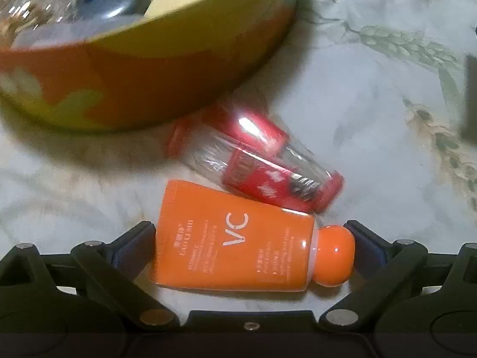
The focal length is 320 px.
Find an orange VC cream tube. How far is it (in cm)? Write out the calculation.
Location: (216, 240)
Endpoints: (245, 290), (264, 203)
Size in pixels = sqrt((264 - 245)^2 + (290 - 203)^2) = 89 px
Real size: about 3.9 cm
Depth = focal length * real size / size in pixels = 320 * 3.9 / 89 = 14.0 cm
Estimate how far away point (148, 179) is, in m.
0.164
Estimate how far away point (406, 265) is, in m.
0.079
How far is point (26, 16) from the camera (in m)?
0.148
